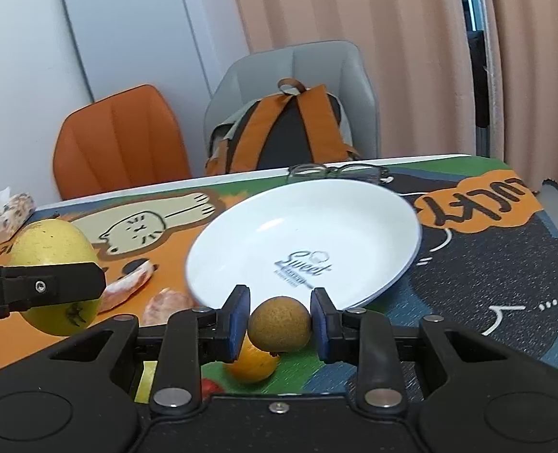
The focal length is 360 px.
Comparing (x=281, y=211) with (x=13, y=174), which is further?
(x=13, y=174)

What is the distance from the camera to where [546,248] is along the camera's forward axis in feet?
0.863

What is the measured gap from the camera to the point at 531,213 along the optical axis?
310mm

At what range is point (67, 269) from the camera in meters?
0.139

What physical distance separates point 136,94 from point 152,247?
872 millimetres

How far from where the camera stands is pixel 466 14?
4.108ft

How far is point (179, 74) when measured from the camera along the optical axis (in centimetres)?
109.1

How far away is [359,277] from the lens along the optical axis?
295 mm

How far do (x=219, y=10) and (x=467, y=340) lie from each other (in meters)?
1.338

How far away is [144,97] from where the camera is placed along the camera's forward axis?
3.544 feet

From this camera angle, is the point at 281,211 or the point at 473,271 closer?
the point at 473,271

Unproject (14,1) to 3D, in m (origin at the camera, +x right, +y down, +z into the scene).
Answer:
(-0.903, -0.746, 0.782)

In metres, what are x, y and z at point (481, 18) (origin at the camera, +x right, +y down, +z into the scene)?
(0.898, -0.905, 1.201)

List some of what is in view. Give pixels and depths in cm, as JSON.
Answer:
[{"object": "white plate", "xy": [303, 246], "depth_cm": 35.2}, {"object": "backpack", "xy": [288, 131], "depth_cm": 76.3}, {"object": "orange chair", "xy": [120, 145], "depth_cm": 112.5}, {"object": "small round brown fruit", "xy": [279, 323], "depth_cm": 12.1}]

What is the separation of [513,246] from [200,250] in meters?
0.294

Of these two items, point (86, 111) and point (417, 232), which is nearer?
point (417, 232)

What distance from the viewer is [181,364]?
0.229 feet

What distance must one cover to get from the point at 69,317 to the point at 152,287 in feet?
0.666
